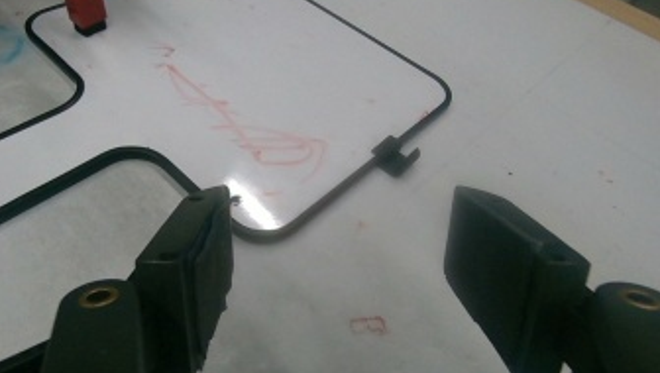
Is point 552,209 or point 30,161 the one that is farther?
point 552,209

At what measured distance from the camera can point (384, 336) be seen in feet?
0.521

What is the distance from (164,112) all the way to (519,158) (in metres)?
0.187

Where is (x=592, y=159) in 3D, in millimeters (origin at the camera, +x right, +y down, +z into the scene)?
(145, -14, 246)

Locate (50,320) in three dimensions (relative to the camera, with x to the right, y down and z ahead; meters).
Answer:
(-0.097, 0.046, 0.139)

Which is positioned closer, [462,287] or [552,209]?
[462,287]

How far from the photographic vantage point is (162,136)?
19.6 centimetres

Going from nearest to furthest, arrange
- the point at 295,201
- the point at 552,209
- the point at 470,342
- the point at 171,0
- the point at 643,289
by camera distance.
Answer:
the point at 643,289
the point at 470,342
the point at 295,201
the point at 552,209
the point at 171,0

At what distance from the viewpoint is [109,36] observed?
23.6cm

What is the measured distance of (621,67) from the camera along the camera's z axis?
1.037 ft

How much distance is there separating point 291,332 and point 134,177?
9.6cm

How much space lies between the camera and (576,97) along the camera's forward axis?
0.928 feet

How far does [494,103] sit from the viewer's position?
26.4 cm

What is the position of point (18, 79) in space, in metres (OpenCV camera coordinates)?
(-0.157, -0.054, 0.208)

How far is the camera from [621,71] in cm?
31.2

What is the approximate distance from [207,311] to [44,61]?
20.9cm

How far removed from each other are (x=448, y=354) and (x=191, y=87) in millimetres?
175

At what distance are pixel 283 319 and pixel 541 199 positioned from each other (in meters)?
0.145

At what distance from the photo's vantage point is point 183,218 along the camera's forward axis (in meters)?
0.085

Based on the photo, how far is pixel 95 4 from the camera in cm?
22.4

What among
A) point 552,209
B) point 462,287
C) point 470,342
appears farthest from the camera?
point 552,209

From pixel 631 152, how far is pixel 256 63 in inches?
8.73
